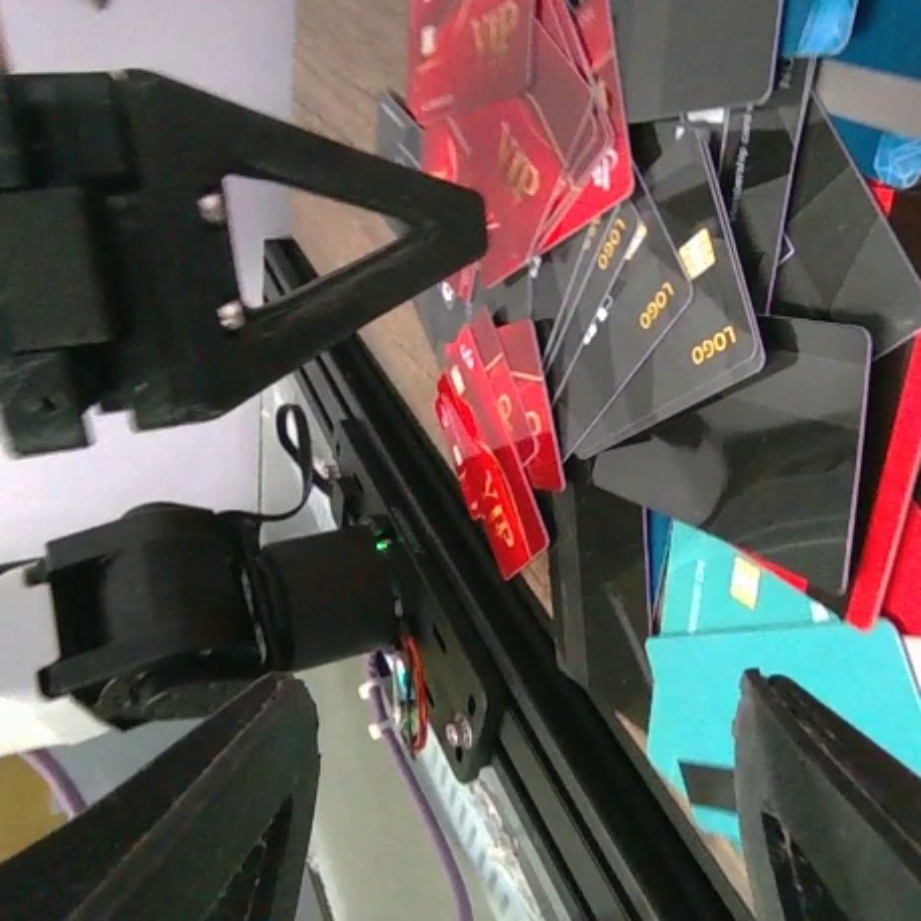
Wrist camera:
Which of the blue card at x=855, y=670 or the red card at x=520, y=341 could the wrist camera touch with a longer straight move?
the red card

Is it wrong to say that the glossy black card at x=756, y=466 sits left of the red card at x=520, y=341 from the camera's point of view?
yes

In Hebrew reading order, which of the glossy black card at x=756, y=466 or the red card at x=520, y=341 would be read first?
the glossy black card

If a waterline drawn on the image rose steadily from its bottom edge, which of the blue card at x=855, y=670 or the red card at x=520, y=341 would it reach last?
the red card

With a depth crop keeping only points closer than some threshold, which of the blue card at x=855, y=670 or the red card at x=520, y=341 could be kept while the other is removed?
the blue card

